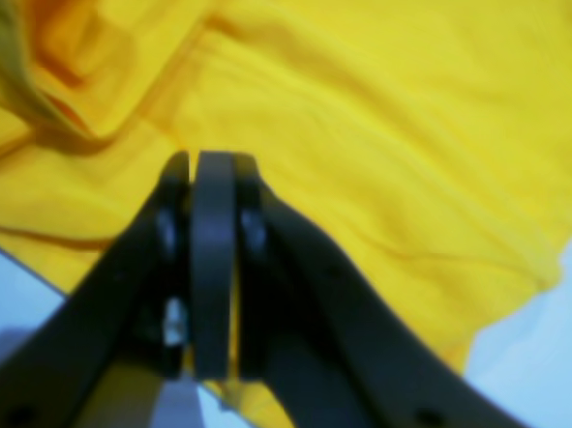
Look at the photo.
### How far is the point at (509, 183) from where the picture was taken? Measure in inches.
roughly 8.5 in

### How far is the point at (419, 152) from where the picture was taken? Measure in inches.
roughly 8.3 in

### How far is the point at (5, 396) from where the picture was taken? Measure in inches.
roughly 2.2 in

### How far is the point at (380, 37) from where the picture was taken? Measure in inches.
roughly 8.6 in

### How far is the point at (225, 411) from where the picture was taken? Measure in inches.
roughly 7.4 in

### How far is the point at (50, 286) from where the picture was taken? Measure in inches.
roughly 7.3 in

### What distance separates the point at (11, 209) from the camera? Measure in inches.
roughly 7.1 in

